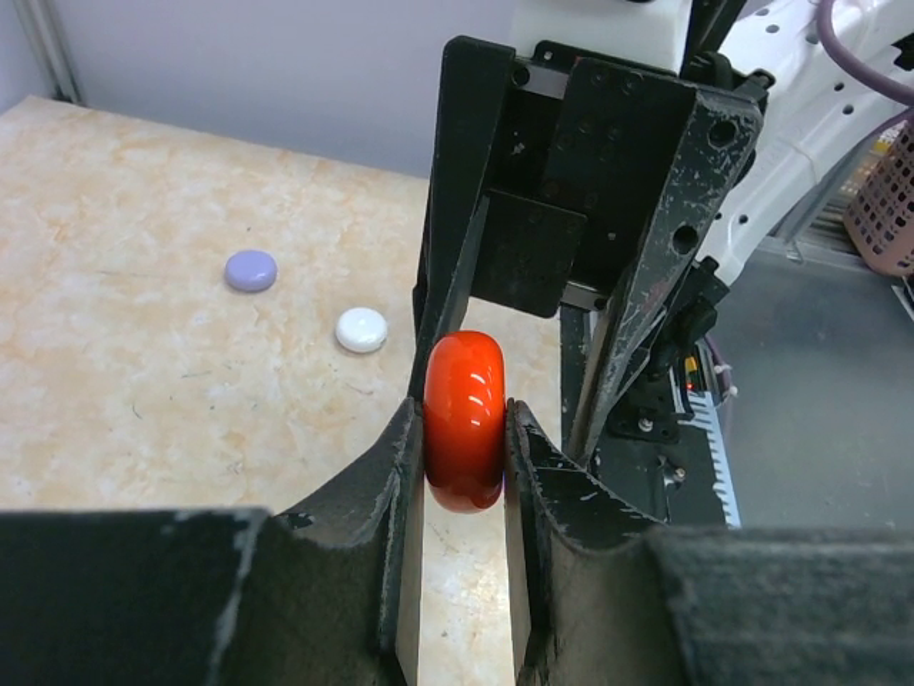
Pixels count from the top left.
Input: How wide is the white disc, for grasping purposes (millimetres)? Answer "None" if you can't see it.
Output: 48 millimeters
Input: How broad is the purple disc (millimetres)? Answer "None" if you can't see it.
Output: 50 millimeters
